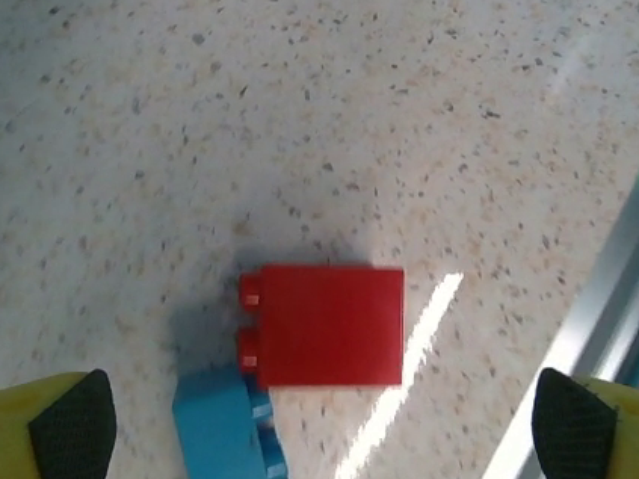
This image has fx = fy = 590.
(1) In the image, should the red lego at pixel (325, 324) move up or down to reach the blue lego at pixel (234, 470)?
Solution: Down.
(2) Moving 2 inches along the pointing direction, do the gripper's fingertips overshoot the blue lego at pixel (234, 470)? (Y/N)
Solution: Y.
(3) Which way — right or left — should the gripper move to back off from the blue lego at pixel (234, 470)?
Solution: Right.
